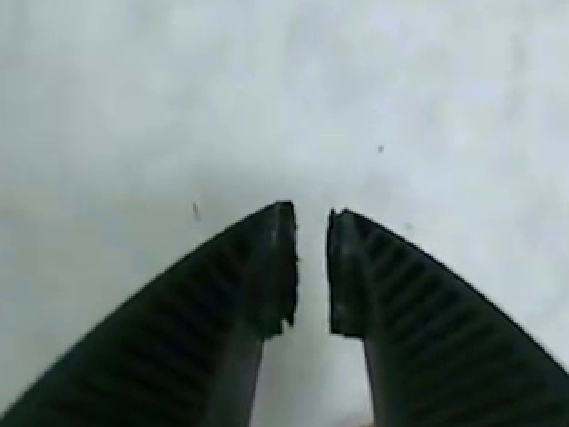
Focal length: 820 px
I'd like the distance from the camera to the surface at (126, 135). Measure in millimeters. It's roughly 143 millimeters from the lens.
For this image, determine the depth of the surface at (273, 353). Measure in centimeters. It's roughly 13.9 centimeters from the lens.
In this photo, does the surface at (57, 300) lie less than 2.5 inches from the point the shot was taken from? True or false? false
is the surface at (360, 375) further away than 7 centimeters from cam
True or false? true
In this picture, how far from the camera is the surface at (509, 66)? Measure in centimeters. 13.5 centimeters from the camera.
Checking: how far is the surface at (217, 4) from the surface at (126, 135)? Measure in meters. Looks like 0.027 meters.
